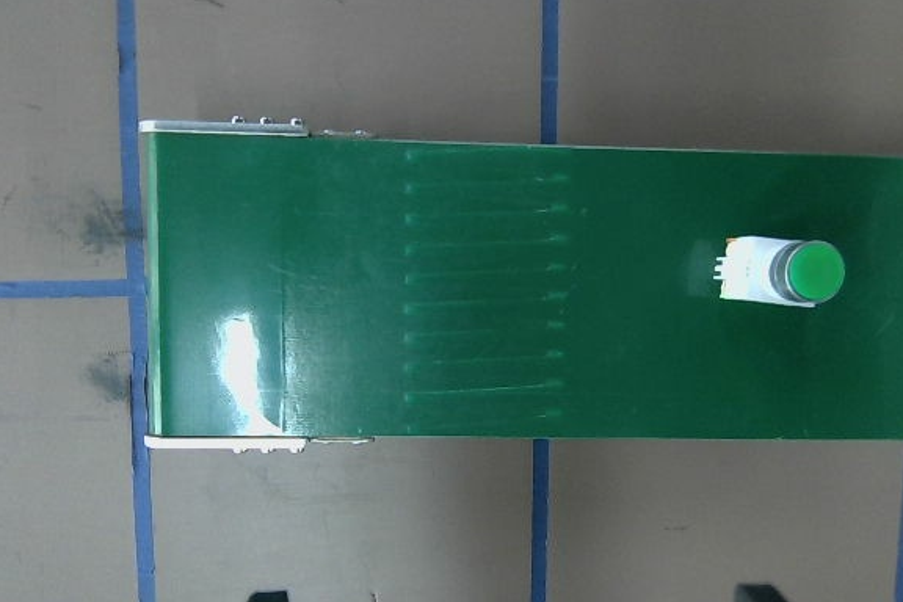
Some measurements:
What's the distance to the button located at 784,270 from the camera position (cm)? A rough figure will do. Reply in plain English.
Along the camera's viewing axis, the button located at 784,270 is 33 cm out.
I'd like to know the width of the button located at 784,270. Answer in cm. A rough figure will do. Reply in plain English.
The width of the button located at 784,270 is 3 cm.
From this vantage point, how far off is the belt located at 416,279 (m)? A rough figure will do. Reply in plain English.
The distance from the camera to the belt located at 416,279 is 0.37 m.
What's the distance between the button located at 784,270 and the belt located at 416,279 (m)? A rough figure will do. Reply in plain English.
In the real scene, the button located at 784,270 and the belt located at 416,279 are separated by 0.17 m, point to point.
